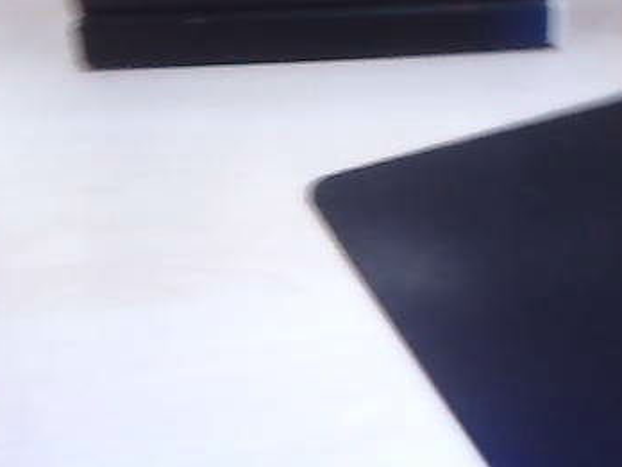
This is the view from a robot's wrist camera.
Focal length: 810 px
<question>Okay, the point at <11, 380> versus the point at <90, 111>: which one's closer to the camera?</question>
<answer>The point at <11, 380>.</answer>
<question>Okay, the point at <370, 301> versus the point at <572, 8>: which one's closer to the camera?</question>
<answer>The point at <370, 301>.</answer>
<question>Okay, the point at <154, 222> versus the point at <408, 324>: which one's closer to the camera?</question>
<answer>The point at <408, 324>.</answer>
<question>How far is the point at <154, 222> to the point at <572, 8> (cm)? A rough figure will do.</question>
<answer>33 centimetres.</answer>
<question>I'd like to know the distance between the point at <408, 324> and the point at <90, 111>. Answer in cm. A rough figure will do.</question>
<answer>26 centimetres.</answer>
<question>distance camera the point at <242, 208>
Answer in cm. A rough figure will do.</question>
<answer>38 centimetres.</answer>
